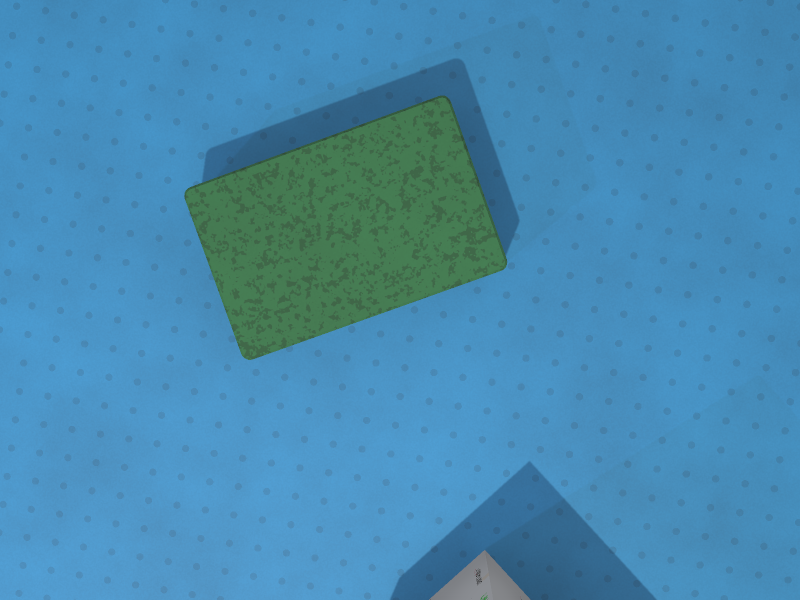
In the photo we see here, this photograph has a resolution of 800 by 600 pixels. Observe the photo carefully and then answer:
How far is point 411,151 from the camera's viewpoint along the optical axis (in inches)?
15.91

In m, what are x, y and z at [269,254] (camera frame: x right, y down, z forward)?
(-0.051, -0.018, 0.408)

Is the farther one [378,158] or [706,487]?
[706,487]

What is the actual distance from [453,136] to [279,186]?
0.07 meters

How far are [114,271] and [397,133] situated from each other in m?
0.14

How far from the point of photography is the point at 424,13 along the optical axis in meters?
0.43

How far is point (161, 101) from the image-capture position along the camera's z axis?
43.4 cm

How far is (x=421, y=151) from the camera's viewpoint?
404 mm

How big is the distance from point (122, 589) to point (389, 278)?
179 millimetres

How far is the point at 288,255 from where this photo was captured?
16.05 inches

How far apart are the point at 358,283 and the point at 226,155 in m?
0.08

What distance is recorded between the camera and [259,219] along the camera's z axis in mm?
407

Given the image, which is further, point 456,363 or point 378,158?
point 456,363

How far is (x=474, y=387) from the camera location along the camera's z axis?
0.43 meters

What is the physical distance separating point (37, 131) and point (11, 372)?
10.2 cm

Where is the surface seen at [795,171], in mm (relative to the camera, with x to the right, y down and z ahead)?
(162, -53, 427)

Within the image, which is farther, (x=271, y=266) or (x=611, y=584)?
(x=611, y=584)

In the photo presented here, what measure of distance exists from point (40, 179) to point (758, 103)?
300mm

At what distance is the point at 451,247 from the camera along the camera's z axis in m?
0.41

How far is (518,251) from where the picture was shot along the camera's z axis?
17.01 inches

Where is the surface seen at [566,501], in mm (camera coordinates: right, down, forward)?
(70, 84, 436)
